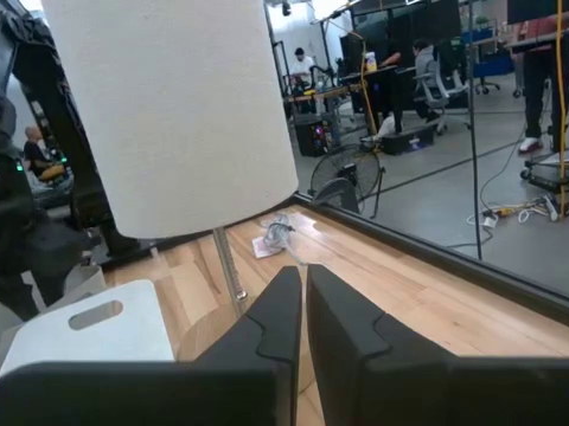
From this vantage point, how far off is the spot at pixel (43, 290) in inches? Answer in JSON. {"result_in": 17.5}
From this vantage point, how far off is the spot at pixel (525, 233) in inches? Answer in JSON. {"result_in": 92.3}
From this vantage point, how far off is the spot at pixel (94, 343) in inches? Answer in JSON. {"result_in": 15.2}
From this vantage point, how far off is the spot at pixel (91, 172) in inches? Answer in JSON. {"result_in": 25.6}
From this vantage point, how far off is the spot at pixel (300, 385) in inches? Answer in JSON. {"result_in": 13.1}
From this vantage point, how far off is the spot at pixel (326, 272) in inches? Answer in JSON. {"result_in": 3.9}
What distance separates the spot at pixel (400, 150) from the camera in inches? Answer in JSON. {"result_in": 190.0}
